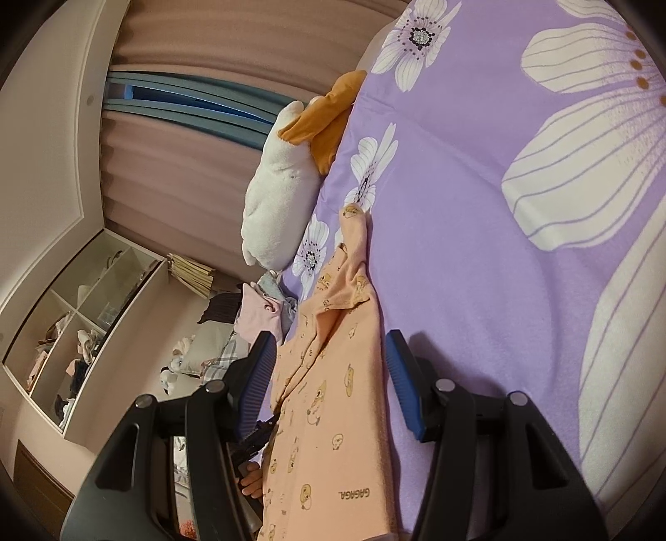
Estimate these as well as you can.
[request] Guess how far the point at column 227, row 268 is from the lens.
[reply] 190.0 centimeters
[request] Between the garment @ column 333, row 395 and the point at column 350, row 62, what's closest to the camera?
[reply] the garment @ column 333, row 395
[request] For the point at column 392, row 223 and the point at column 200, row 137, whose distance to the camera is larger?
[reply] the point at column 200, row 137
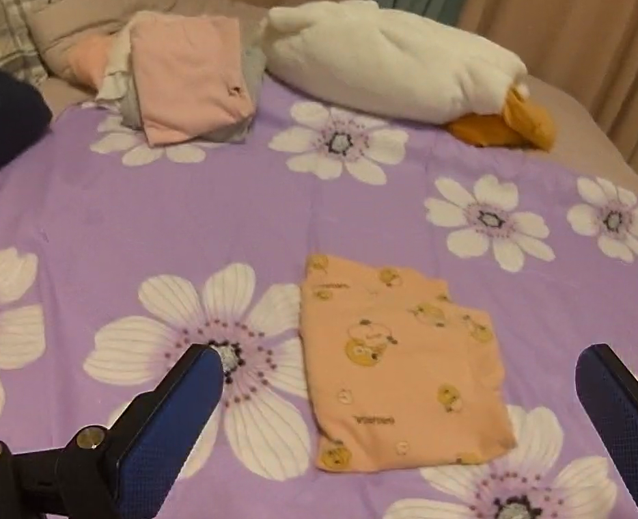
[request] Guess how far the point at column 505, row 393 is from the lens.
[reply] 39.1 centimeters
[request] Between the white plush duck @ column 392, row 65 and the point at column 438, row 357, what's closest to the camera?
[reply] the point at column 438, row 357
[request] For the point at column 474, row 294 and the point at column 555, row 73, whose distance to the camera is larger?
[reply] the point at column 555, row 73
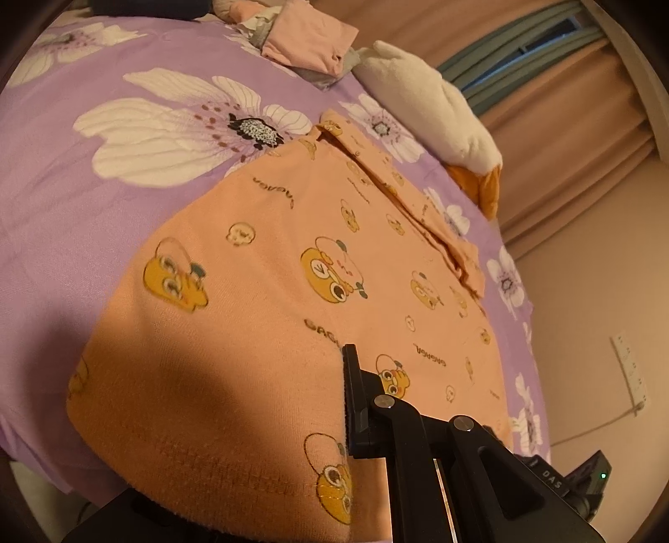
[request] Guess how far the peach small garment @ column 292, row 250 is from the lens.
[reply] 11.3 centimeters
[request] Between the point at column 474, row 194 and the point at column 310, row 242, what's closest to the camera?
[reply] the point at column 310, row 242
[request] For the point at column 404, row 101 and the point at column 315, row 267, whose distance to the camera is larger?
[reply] the point at column 404, row 101
